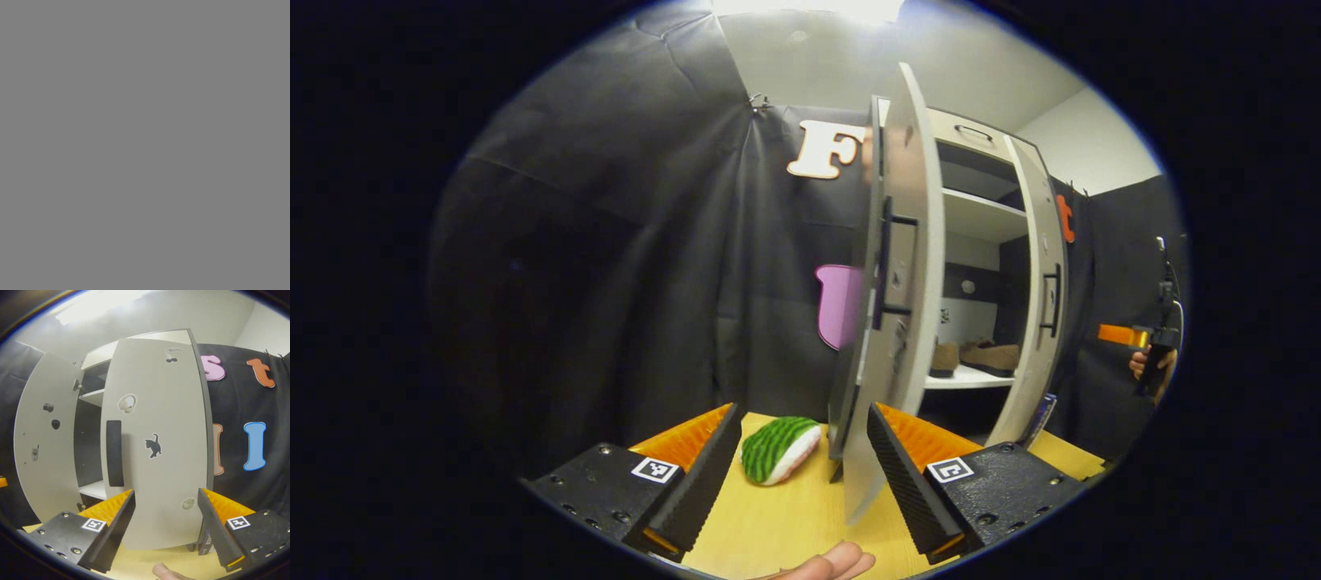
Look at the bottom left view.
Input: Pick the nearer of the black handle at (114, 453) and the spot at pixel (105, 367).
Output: The black handle at (114, 453)
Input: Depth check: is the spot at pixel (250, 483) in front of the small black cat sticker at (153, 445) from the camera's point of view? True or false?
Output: False
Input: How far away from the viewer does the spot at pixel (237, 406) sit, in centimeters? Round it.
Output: 57 cm
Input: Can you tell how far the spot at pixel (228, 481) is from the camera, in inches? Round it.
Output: 23 in
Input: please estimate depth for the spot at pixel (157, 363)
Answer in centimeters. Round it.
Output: 31 cm
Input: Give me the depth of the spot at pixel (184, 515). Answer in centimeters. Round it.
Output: 28 cm
